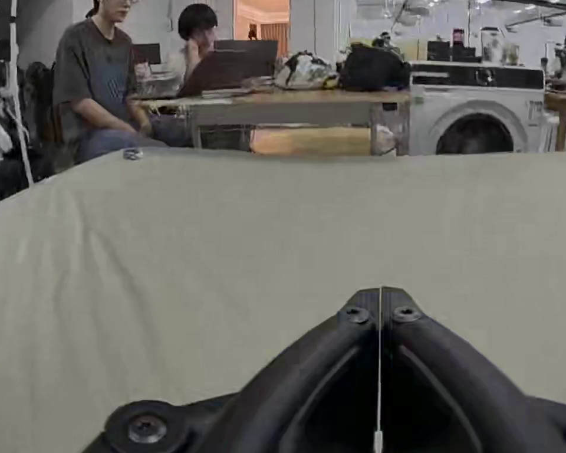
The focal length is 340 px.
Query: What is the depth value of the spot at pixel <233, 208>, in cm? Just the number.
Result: 65.1
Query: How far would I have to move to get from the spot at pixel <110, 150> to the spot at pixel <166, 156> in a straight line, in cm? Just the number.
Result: 39.8
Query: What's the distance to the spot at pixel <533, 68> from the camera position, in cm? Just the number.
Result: 94.9
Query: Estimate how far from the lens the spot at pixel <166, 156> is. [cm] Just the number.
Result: 103.6
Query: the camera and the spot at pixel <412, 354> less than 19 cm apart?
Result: Yes
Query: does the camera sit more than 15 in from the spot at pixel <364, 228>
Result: Yes
